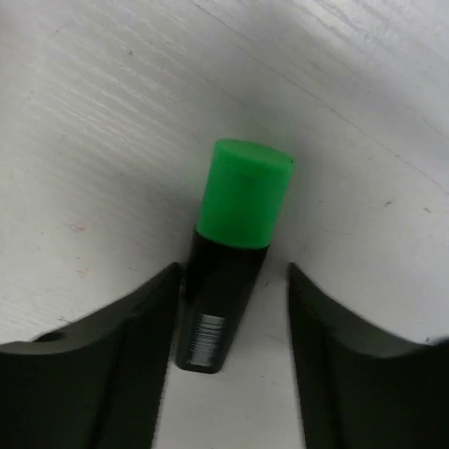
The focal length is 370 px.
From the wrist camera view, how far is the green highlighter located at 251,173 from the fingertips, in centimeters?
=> I estimate 5.0 centimeters.
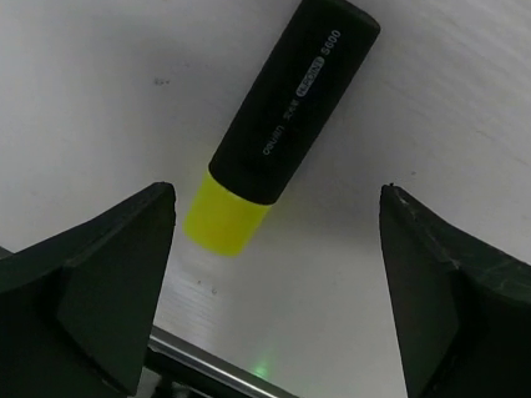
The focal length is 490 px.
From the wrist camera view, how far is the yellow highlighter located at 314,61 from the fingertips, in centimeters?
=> I estimate 4.2 centimeters.
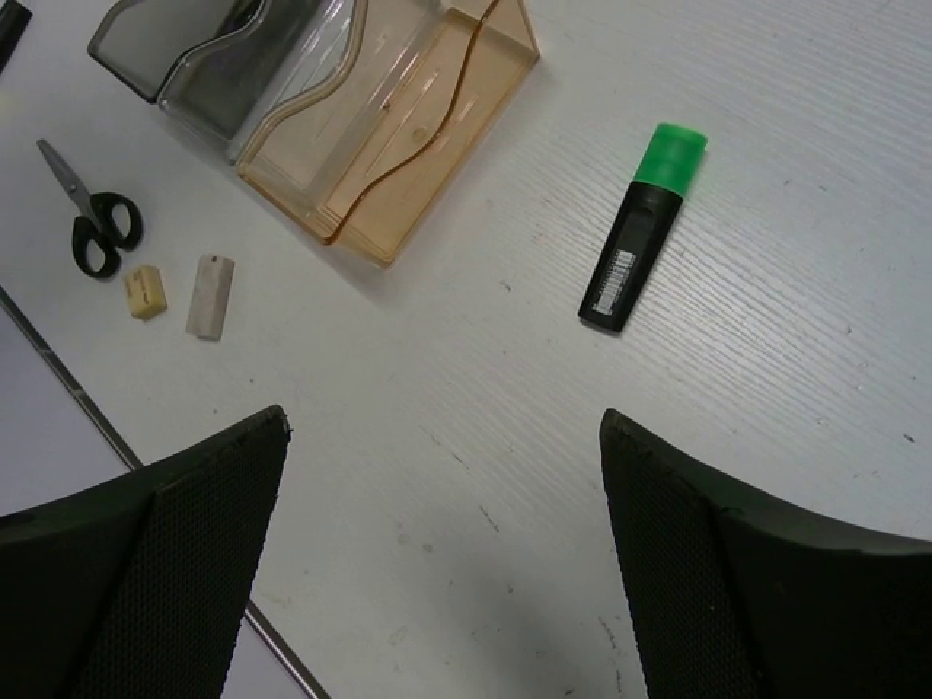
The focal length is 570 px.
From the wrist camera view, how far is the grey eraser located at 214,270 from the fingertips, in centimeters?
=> I estimate 28.6 centimeters.
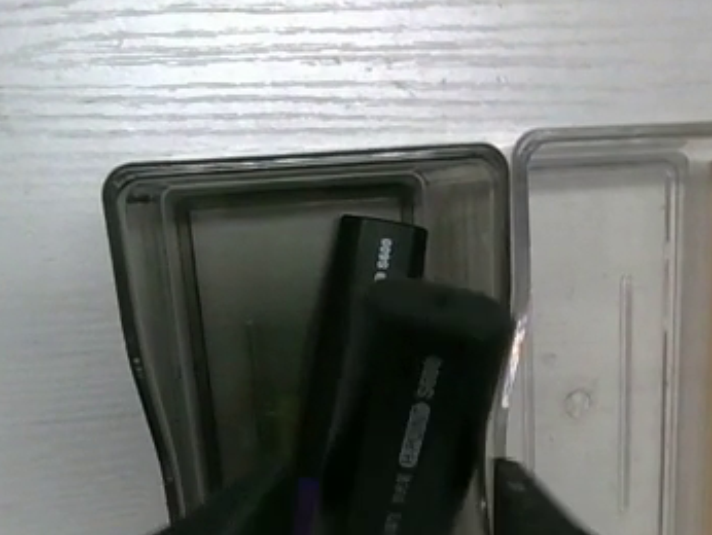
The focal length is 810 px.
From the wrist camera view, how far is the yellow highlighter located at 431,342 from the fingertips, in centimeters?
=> I estimate 3.4 centimeters.
